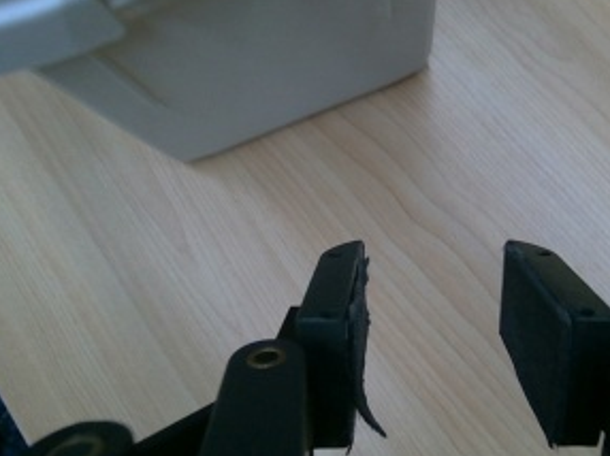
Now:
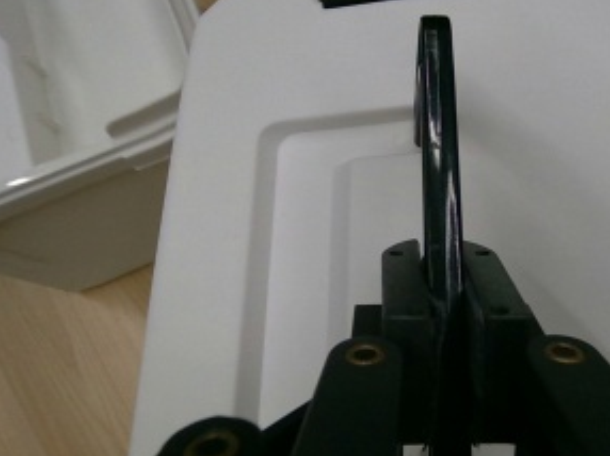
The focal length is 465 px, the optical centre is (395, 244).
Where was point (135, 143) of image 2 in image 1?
out of view
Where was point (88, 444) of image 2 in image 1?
[212, 344]
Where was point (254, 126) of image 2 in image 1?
out of view
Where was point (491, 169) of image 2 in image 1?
out of view
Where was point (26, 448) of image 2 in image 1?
[138, 344]
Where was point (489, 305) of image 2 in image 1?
on the gripper
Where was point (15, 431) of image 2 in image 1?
[124, 324]
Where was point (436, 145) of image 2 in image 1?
out of view
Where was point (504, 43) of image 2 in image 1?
out of view
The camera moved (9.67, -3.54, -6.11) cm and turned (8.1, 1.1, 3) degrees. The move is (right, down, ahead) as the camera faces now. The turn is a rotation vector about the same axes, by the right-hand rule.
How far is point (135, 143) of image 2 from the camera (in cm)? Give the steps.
Same point in image 1: out of view, so can't triangulate
Estimated depth ≈ 20.3 cm
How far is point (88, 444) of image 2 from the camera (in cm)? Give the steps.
Same point in image 1: (212, 344)
Lens distortion: small
Without the rotation = (212, 344) rotated by (-8.1, -1.1, -3) degrees = (201, 427)
Shift in x = 201 - 88 = 113 px
Pixels from centre = 201 - 395 = -194 px
Depth = (focal length * move right - pixels from centre * move ahead) / shift = (465 * 9.67 - (-194) * (-6.11)) / 113 = (4496.55 - 1185.34) / 113 = 3311.21 / 113 = 29.3 cm
